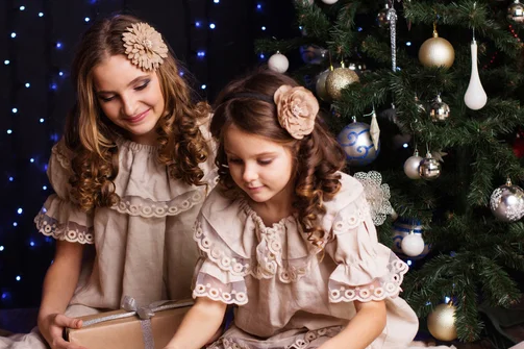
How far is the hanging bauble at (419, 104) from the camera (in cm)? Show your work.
Endpoints: (414, 94), (425, 113)
Physical size ~ 6.5 cm
Size in the image = sqrt((425 - 414)**2 + (113 - 94)**2) = 22 px
Focal length ~ 820 px
Depth = focal length * physical size / size in the image = 820 * 6.5 / 22 = 242.3 cm
